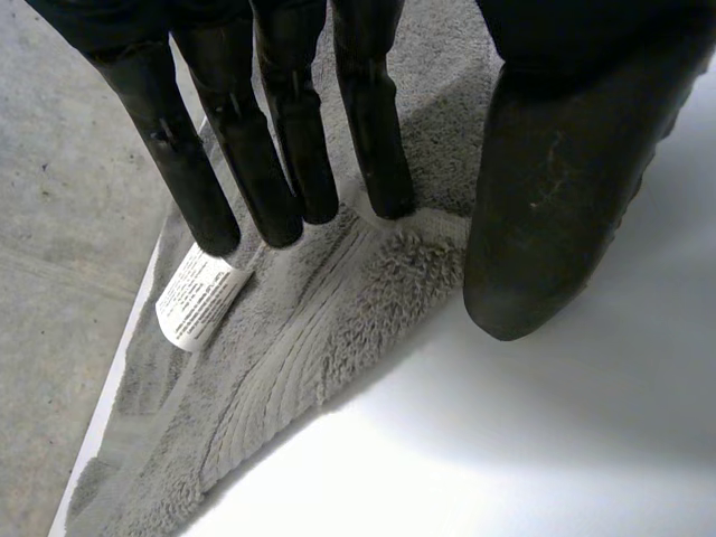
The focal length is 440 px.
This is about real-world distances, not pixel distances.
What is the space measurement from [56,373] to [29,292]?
0.352 ft

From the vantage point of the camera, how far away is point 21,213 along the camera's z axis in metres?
0.57

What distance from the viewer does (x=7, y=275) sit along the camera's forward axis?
53.8cm

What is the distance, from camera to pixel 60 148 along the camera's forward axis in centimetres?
61.9

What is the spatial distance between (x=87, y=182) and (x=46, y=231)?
9.3 centimetres

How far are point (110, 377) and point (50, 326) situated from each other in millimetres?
97

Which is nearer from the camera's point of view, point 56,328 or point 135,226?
point 56,328

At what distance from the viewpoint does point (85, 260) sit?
59.8 centimetres

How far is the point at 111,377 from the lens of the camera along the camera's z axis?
1.837 ft

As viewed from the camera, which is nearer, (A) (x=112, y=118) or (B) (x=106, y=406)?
(B) (x=106, y=406)

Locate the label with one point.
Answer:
[199, 295]

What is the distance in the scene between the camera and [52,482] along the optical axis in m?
0.51

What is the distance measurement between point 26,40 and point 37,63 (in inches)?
1.39

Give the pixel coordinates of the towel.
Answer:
[303,337]

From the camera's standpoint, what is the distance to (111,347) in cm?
58.7

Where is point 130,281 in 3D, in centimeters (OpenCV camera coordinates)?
(-32.9, 1.3, 62.7)

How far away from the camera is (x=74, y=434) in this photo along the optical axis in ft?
1.75

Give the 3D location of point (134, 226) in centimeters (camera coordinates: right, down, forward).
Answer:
(-33.5, -6.8, 65.3)

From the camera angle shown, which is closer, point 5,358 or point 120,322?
point 5,358
